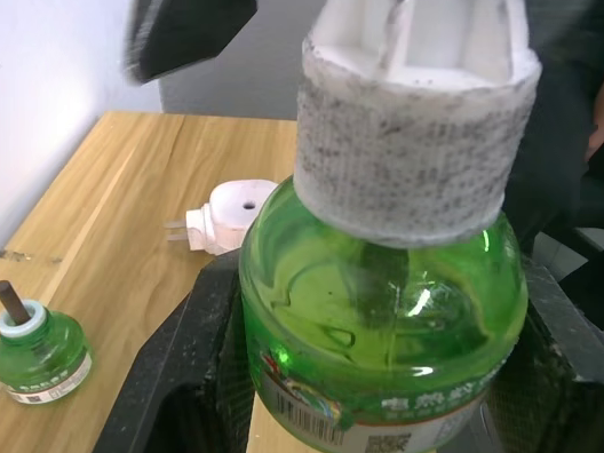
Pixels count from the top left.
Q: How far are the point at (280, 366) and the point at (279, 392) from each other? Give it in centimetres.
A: 0.6cm
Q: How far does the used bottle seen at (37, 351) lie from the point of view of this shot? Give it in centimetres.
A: 24.4cm
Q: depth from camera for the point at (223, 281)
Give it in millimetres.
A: 72mm
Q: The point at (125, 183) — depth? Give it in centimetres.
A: 40.7cm
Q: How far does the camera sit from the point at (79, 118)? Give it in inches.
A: 18.4in
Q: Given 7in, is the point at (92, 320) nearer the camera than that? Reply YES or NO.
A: NO
